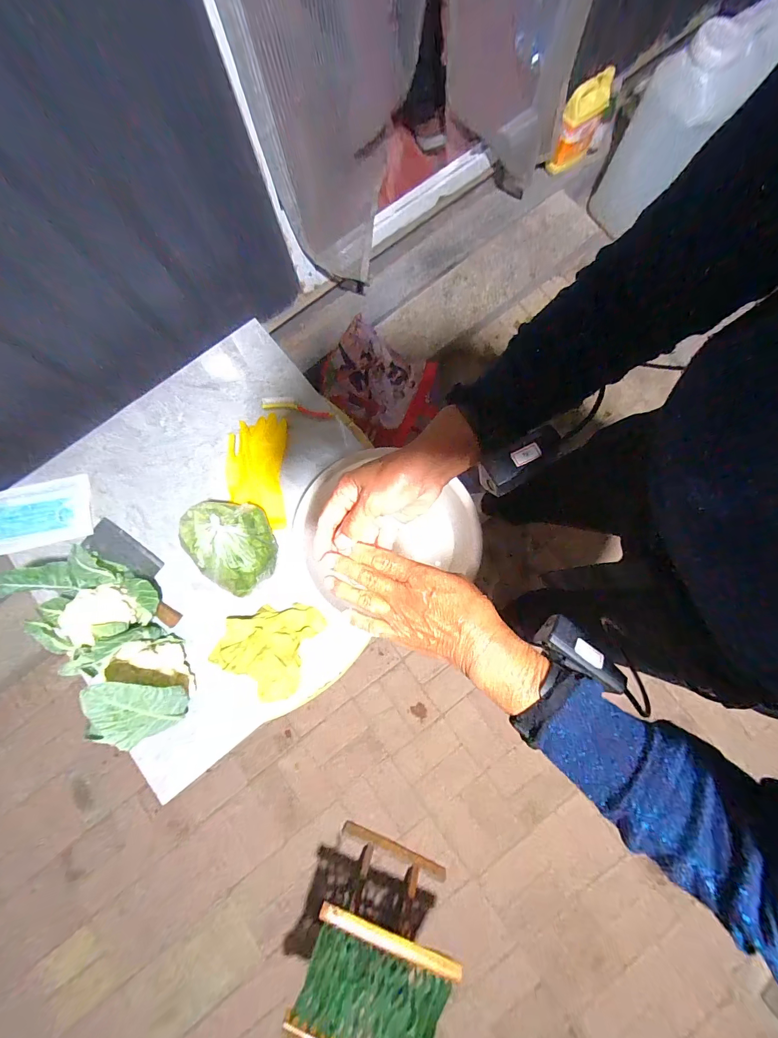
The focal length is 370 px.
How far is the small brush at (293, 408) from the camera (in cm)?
88.2
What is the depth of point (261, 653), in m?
0.747
